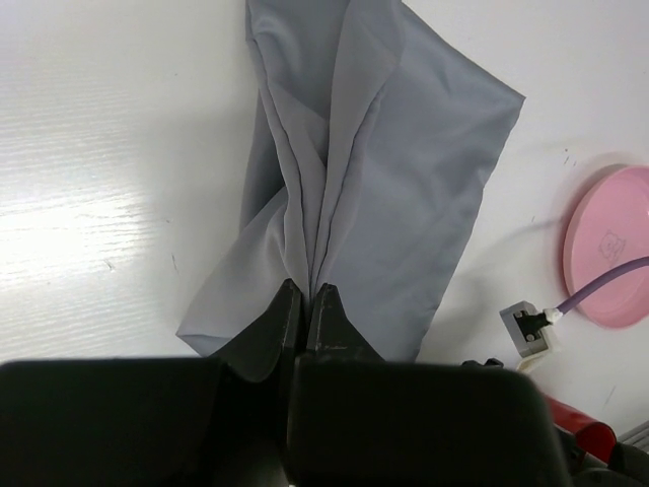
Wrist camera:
The surface at (451, 139) from the surface at (4, 277), distance?
Answer:
Best guess: 38.0 cm.
Estimate the camera's range to the surface at (300, 65).
Answer:
The depth is 31.0 cm.
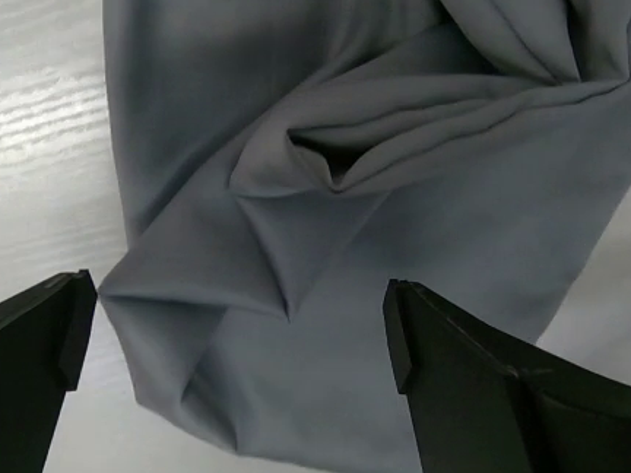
The surface at (196, 27) from the surface at (384, 266), distance?
Answer:
Best guess: 12.0 cm.
Estimate the camera's range to the surface at (351, 60).
Answer:
The depth is 21.1 cm.
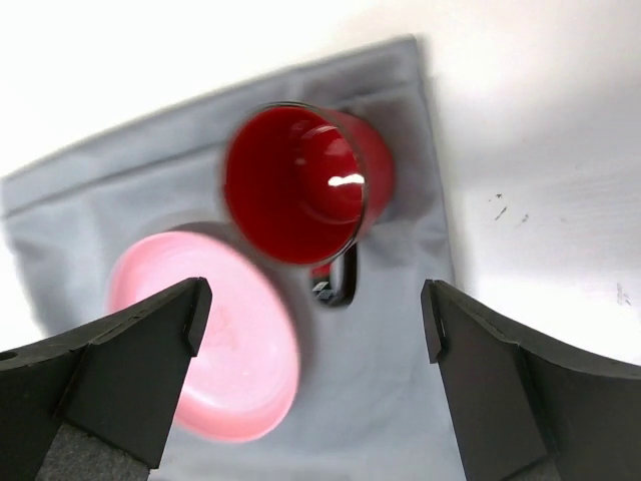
The surface at (158, 308) from the surface at (394, 329), distance?
Answer:
Best guess: 21.4 cm.
Estimate the camera's range to the surface at (73, 128).
Answer:
The depth is 36.3 cm.
